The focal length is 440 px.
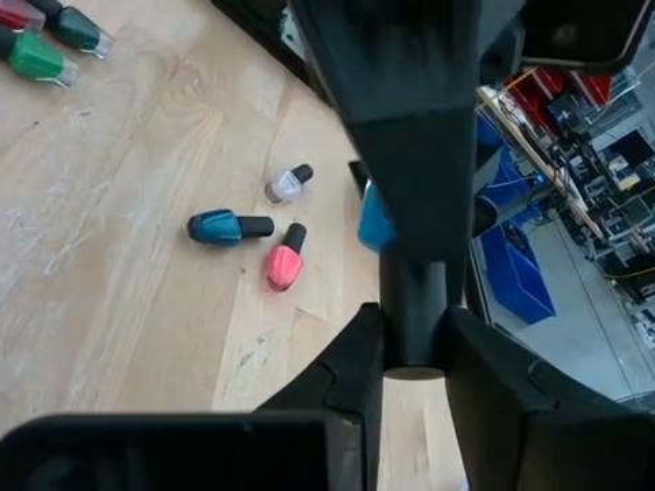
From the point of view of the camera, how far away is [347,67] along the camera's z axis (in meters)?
0.094

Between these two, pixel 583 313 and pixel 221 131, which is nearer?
pixel 221 131

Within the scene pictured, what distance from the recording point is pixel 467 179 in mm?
89

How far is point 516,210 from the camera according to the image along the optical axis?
2905mm

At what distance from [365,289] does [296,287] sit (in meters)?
0.083

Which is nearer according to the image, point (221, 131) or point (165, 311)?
point (165, 311)

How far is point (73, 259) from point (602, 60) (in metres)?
0.252

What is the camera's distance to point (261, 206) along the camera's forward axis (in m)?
0.352

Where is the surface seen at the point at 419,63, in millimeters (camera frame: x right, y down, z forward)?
(19, -38, 91)

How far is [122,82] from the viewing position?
317 mm

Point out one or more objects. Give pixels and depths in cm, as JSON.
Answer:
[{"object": "teal bottle", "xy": [231, 227], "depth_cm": 29.6}, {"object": "pink bottle", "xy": [285, 259], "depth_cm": 31.7}, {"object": "pale bottle", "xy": [291, 183], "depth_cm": 37.3}]

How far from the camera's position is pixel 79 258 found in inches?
9.13

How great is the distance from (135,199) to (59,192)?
1.59 inches

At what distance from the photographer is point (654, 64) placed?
4379 millimetres

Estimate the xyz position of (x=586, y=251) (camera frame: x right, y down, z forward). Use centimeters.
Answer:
(295.0, 7.0, 476.0)

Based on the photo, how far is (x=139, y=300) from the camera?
243 millimetres

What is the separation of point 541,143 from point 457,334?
2.735m

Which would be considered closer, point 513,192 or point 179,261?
point 179,261
